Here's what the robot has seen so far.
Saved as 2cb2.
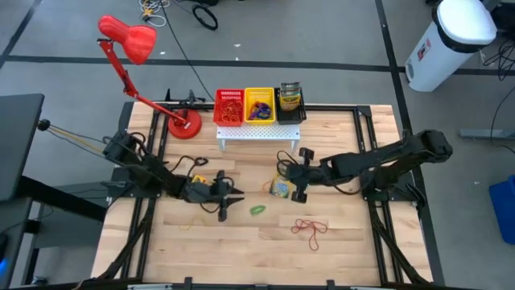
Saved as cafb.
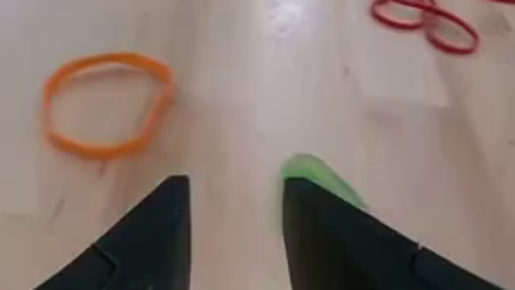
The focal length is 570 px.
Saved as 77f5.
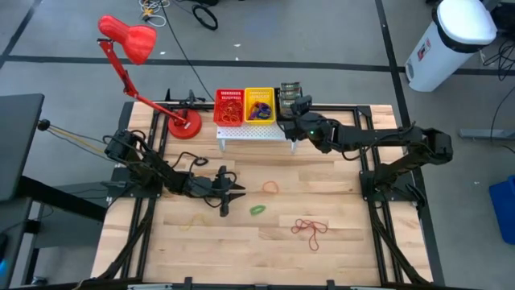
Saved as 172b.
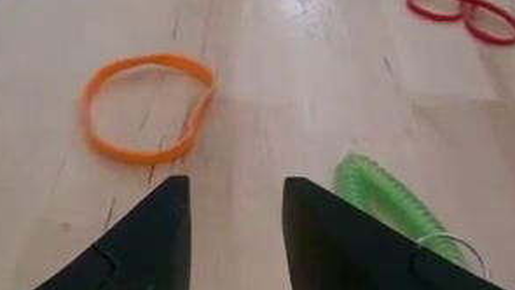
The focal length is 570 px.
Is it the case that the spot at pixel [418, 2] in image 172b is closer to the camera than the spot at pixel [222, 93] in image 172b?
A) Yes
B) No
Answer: B
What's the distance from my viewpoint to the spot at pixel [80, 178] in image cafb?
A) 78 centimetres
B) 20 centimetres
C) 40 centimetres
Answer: B
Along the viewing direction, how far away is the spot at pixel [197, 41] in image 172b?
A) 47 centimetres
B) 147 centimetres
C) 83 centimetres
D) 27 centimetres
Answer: D
